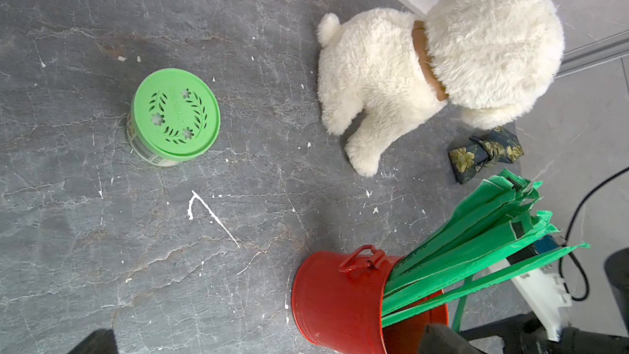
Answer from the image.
If paint floods the photo upward from the bottom, does the white plush dog stay clear of it longer than the green-lidded jar?
Answer:
yes
Right or left: which direction should I push the green-lidded jar to widen its gap from the photo's centre line?
Answer:
left
To shove the green-lidded jar toward the middle of the image, which side of it do you press on, left or right?
Answer:
left
If I draw an arrow from the white plush dog to the gripper, does it point left or right?
Answer:
left
Within the frame, could more equal-width items be lined up side by side to the left of the white plush dog than to its right?
Answer:
yes
